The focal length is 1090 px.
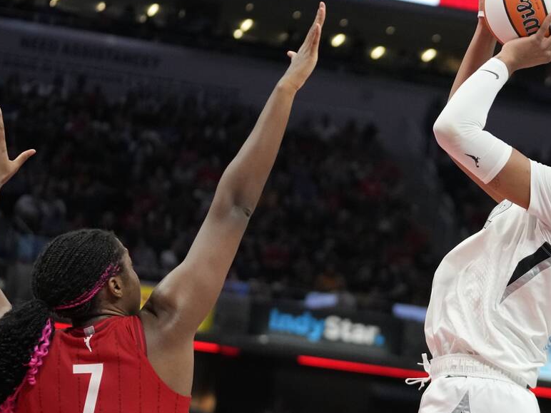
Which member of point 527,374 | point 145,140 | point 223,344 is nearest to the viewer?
point 527,374

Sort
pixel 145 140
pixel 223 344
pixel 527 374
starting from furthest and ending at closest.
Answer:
pixel 145 140 > pixel 223 344 > pixel 527 374

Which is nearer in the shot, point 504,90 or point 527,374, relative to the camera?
point 527,374

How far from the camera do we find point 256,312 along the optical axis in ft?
56.4

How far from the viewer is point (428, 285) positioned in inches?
731

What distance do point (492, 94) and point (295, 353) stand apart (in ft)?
47.1

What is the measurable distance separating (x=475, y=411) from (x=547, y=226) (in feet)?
2.09

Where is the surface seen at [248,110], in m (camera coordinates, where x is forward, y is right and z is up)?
(22.56, -0.56, 1.98)

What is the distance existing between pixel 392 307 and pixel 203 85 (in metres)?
7.54

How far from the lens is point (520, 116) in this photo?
24.1 m

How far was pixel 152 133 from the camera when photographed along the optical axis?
2100cm

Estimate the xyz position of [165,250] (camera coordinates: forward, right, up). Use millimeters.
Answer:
(18062, -1794, -714)

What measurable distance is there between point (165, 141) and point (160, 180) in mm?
1416

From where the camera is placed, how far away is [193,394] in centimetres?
2005

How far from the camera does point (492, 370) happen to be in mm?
3429

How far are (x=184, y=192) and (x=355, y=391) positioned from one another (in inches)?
199

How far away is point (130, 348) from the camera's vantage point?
2828mm

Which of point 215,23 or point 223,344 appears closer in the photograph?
point 223,344

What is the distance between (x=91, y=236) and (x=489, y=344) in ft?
4.32

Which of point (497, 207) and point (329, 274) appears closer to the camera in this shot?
point (497, 207)

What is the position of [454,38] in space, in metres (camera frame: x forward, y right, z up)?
(23.70, 3.89, 3.67)

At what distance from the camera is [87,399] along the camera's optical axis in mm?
2812

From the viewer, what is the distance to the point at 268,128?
2.95 m
